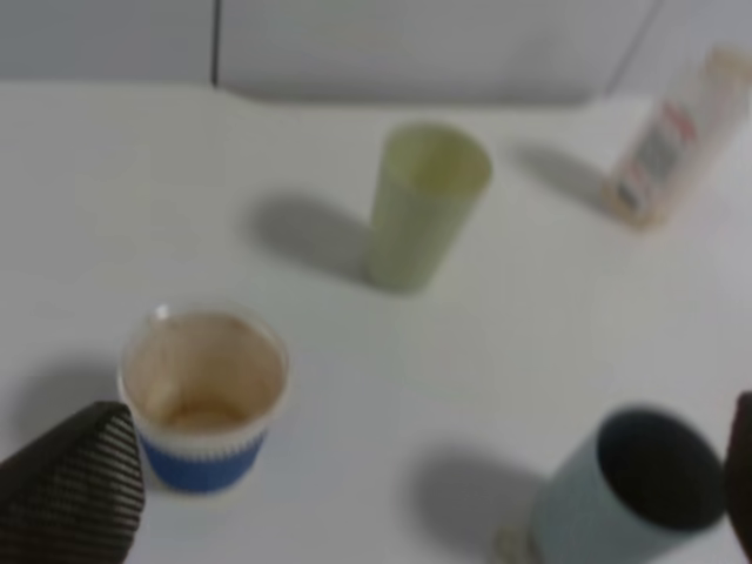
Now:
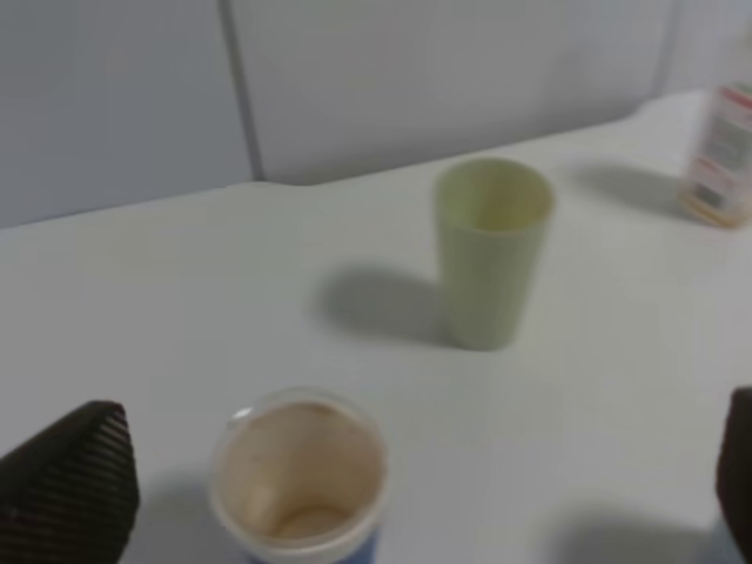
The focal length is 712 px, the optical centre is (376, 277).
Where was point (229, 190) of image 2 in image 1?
[184, 88]
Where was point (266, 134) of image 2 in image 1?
[231, 40]
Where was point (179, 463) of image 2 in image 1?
[89, 343]
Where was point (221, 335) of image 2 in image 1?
[150, 230]
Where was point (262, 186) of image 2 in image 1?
[218, 91]
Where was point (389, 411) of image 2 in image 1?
[298, 335]
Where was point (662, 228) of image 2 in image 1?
[581, 218]
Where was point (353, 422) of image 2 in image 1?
[263, 339]
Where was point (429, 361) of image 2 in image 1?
[344, 296]
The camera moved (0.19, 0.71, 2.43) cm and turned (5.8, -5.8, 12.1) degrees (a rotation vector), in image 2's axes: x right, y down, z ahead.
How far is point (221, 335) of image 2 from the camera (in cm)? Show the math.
Same point in image 1: (150, 230)
Lens distortion: small
With the camera's turn undone = (150, 230) rotated by (-5.8, 5.8, -12.1) degrees = (229, 342)
Disparity in x = 229 − 221 = 8 px, too small to triangulate
Depth ≈ 46.7 cm
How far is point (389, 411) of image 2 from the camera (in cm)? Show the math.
Same point in image 1: (298, 335)
Lens distortion: small
With the camera's turn undone = (298, 335) rotated by (-5.8, 5.8, -12.1) degrees = (391, 415)
Disparity in y = 415 − 411 = 4 px, too small to triangulate
Depth ≈ 41.5 cm
